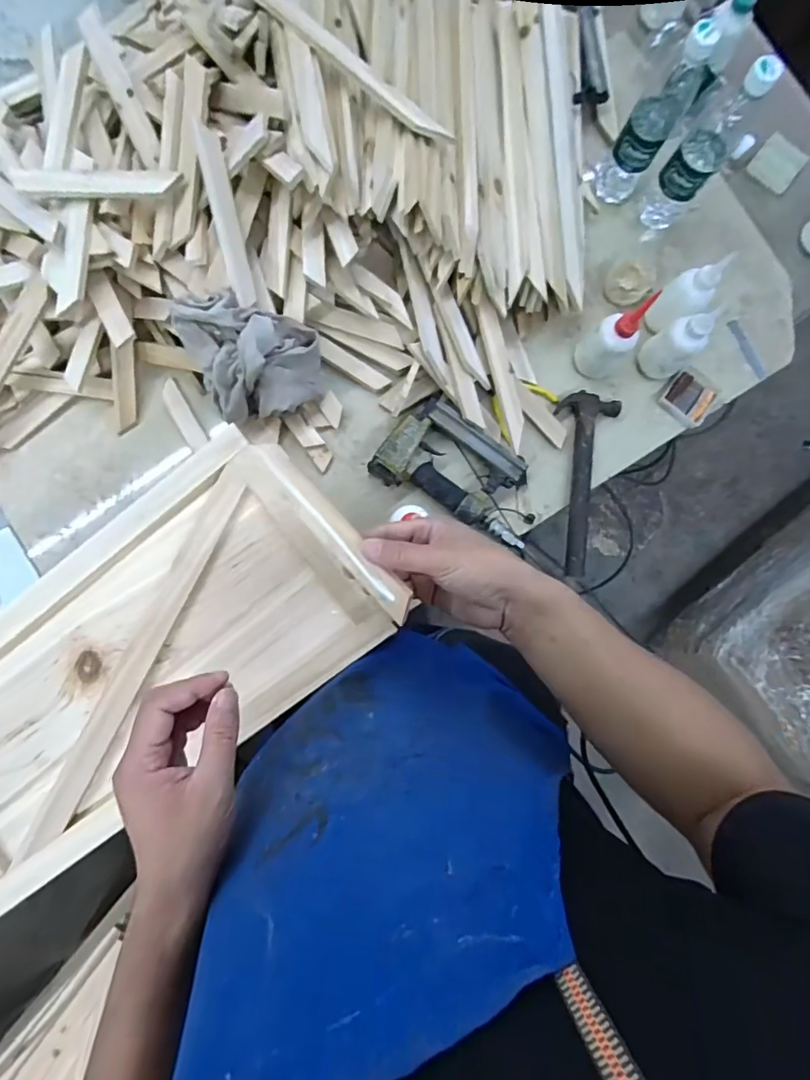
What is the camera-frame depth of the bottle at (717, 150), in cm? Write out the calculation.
Edge pixels: (780, 60), (642, 224)
Real size across the line of sight: about 29.1 cm
Size in the image = sqrt((780 - 642)^2 + (224 - 60)^2) = 214 px
Focal length: about 500 px
Distance from the camera = focal length * real size / size in the image = 500 * 29.1 / 214 = 68.0 cm
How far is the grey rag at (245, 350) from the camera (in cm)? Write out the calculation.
Edge pixels: (175, 335), (317, 336)
Real size across the line of sight: about 18.3 cm
Size in the image = sqrt((317 - 175)^2 + (336 - 335)^2) = 142 px
Distance from the camera = focal length * real size / size in the image = 500 * 18.3 / 142 = 64.4 cm
